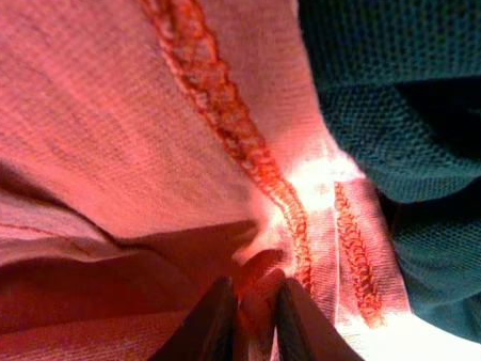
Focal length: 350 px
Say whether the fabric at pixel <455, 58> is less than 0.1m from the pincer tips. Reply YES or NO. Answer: YES
